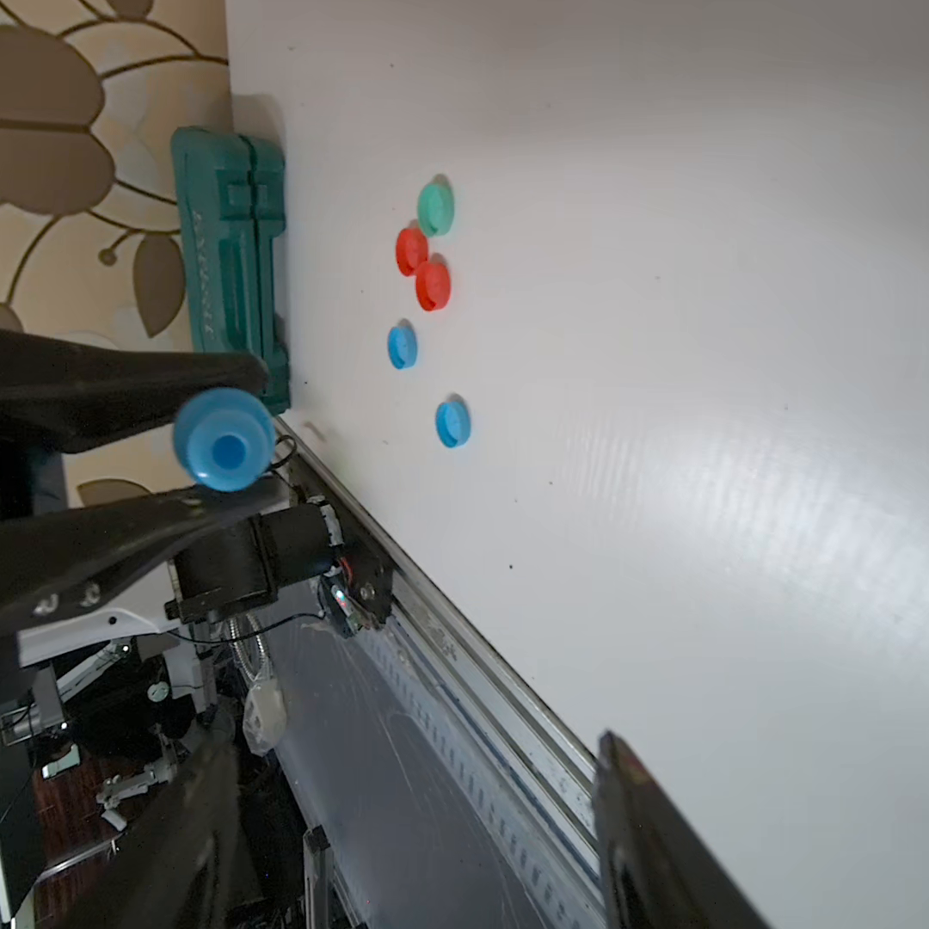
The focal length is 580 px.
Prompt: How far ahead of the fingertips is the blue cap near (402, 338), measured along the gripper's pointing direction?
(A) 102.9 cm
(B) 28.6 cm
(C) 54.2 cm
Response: B

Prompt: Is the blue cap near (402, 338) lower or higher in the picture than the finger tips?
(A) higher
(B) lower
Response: A

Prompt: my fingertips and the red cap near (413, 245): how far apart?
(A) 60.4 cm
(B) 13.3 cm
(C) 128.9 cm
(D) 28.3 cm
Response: D

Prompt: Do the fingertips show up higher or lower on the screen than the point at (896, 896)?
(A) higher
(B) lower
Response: A

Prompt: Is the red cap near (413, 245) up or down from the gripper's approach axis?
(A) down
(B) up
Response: B

